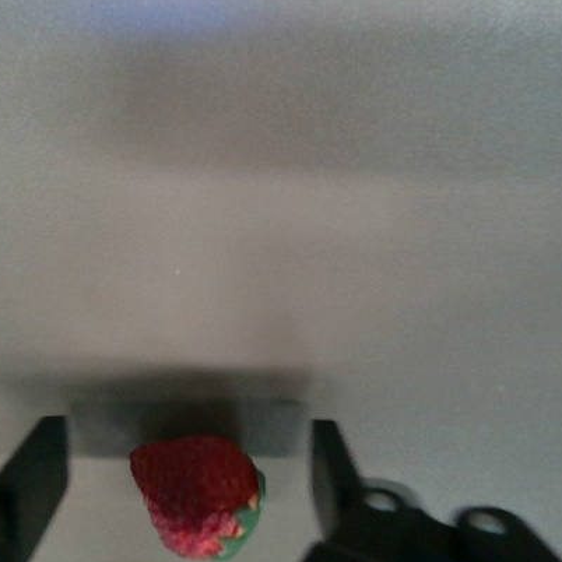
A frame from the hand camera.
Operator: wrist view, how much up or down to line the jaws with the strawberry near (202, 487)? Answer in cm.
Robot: down: 0.2cm
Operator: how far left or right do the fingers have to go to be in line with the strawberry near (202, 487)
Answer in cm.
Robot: right: 0.4cm
